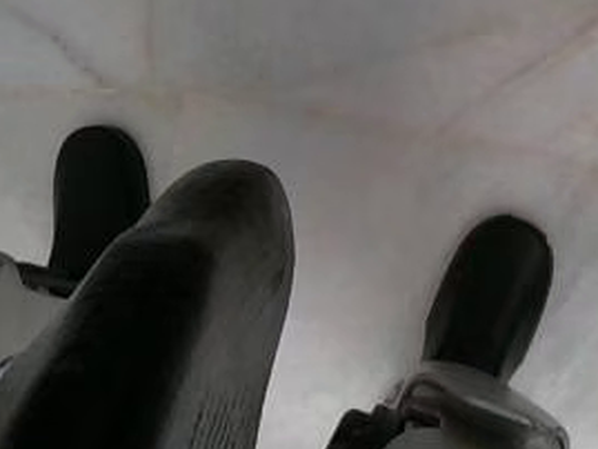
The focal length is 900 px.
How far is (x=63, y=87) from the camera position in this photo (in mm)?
693

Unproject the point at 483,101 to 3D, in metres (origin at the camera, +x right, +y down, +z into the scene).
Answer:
(0.130, -0.087, 0.617)

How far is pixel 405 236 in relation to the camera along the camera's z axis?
2.110 ft

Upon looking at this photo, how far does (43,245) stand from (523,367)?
14.57 inches

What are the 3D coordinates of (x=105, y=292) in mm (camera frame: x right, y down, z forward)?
(-15, 5, 72)

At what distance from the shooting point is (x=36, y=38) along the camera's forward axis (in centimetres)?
69.4

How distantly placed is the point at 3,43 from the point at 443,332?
15.58 inches

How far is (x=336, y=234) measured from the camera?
0.66 m

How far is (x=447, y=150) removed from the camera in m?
0.63

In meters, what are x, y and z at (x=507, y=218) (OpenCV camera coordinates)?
(0.147, -0.004, 0.621)

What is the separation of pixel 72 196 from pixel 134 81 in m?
0.10

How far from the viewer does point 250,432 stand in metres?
0.09

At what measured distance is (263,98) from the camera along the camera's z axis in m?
0.66

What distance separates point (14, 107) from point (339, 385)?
32.2 centimetres

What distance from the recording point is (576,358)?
2.051 feet

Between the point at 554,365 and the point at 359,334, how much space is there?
0.14 meters

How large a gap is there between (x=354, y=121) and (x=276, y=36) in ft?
0.28

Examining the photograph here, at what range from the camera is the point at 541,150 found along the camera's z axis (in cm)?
61.2
